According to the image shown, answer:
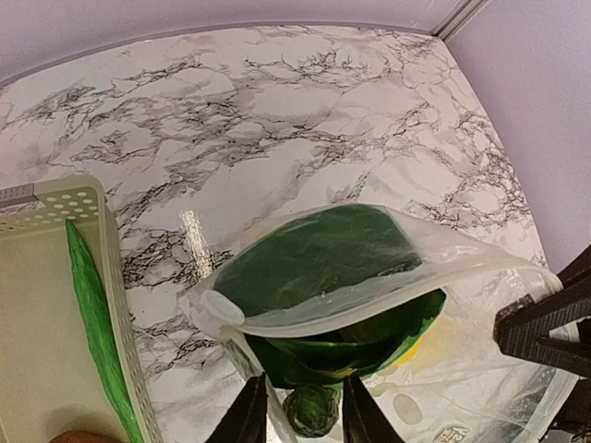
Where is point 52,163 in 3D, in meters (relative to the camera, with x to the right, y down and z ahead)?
(-0.280, -0.072, 0.268)

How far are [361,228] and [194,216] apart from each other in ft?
0.758

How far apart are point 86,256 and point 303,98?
320 mm

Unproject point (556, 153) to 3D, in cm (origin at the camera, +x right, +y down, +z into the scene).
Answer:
(48.9, -14.2, 44.8)

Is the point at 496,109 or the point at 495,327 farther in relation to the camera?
the point at 496,109

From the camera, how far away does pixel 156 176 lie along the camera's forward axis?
0.306 meters

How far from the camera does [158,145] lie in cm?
31.5

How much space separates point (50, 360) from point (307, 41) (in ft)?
1.748

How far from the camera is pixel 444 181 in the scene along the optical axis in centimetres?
43.7

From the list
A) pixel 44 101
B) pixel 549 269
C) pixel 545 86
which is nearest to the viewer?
pixel 44 101

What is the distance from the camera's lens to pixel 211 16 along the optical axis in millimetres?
377

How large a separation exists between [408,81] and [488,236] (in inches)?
11.53

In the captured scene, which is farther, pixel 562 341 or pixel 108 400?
pixel 108 400

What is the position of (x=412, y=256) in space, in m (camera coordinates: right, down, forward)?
(0.038, 0.010, 0.102)

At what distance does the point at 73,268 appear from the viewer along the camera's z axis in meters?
0.234

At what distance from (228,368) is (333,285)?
22.8cm

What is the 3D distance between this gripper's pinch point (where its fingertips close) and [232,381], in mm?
222

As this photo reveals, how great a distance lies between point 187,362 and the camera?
0.887ft

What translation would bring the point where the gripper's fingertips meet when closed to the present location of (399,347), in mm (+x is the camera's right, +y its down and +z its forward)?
(36, -8, 14)

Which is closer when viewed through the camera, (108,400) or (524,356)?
(524,356)

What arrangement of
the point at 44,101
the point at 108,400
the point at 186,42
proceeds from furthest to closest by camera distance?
1. the point at 186,42
2. the point at 44,101
3. the point at 108,400

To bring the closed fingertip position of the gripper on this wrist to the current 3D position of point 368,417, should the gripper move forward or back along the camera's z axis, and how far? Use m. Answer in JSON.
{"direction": "back", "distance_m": 0.027}

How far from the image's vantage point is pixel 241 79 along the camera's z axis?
369 mm

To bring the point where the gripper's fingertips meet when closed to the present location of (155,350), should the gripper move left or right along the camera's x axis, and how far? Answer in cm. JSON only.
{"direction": "left", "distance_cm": 14.2}

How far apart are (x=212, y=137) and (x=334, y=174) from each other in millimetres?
152

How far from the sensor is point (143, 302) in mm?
272

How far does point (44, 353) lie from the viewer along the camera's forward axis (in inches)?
8.63
